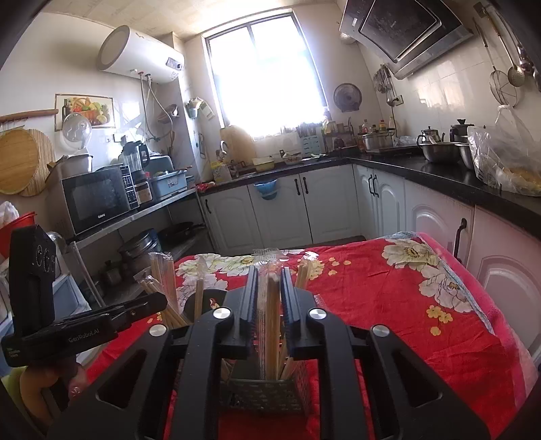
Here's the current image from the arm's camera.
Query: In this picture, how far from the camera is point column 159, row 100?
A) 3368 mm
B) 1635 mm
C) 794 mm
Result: B)
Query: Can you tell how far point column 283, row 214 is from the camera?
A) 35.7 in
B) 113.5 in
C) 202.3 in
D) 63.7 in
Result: D)
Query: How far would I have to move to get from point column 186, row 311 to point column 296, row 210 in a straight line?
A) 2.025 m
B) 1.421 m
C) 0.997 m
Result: B)
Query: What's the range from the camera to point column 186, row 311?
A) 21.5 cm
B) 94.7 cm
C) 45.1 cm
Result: A)
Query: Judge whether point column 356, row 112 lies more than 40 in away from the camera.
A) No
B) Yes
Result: B)
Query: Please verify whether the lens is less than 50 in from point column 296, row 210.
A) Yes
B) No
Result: B)
